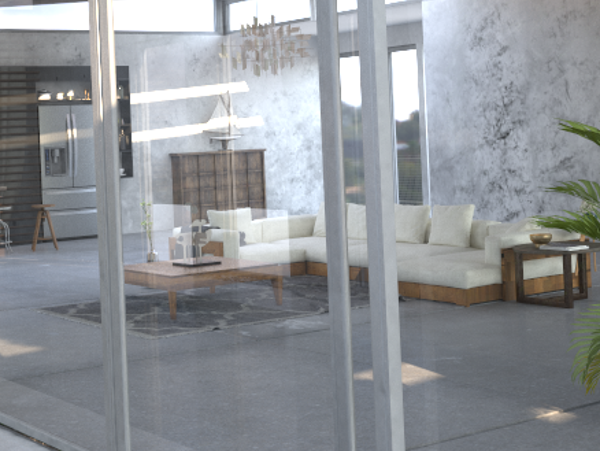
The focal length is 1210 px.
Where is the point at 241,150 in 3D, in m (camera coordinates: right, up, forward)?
(-0.20, 0.26, 4.24)

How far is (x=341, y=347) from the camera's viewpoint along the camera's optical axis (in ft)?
12.6

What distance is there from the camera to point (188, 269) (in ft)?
15.1

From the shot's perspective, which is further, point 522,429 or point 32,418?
point 32,418

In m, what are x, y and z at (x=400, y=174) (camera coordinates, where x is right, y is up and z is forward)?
(0.30, 0.15, 3.68)

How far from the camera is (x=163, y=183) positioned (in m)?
4.71

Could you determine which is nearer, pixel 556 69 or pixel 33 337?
pixel 556 69

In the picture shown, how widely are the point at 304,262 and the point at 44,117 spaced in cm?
210

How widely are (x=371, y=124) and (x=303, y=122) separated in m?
0.36

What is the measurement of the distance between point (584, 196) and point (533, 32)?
1.50 ft

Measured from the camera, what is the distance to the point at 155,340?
4856mm

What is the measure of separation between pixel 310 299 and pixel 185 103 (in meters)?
1.00

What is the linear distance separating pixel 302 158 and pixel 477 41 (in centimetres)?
82

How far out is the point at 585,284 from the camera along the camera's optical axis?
10.2 feet

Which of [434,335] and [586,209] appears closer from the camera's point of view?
[586,209]

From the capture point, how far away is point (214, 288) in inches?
175

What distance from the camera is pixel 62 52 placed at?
212 inches

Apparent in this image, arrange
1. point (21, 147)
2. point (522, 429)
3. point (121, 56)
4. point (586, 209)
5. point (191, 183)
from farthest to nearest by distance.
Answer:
point (21, 147) → point (121, 56) → point (191, 183) → point (522, 429) → point (586, 209)

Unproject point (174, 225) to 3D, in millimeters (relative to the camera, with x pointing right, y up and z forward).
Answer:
(-480, 2, 4663)

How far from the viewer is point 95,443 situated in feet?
17.6

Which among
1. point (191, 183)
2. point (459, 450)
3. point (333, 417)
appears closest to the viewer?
point (459, 450)

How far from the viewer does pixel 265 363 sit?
4.22 metres

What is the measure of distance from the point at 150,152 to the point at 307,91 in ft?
3.60
